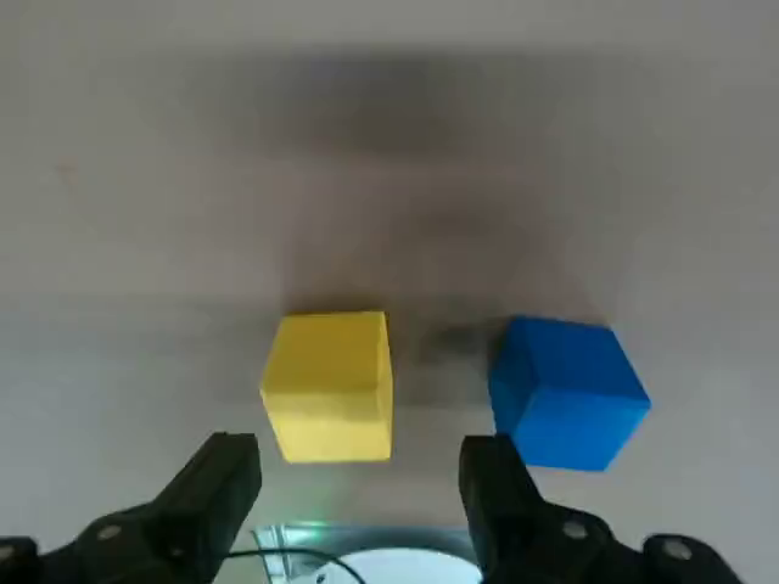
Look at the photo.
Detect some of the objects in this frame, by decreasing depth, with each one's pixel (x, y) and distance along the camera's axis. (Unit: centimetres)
- blue cube: [566, 394], 18.3 cm
- yellow cube: [326, 386], 18.2 cm

